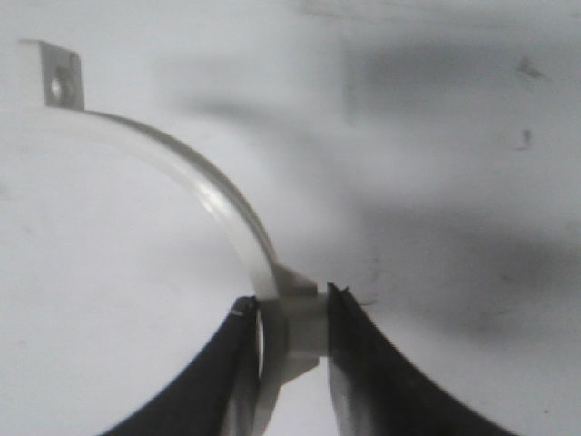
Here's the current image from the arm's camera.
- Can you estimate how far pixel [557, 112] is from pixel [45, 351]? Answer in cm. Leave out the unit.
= 25.0
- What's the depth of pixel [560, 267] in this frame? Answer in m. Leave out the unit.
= 0.188
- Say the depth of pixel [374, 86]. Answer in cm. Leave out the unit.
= 17.8
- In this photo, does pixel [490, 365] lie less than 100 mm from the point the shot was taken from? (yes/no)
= no
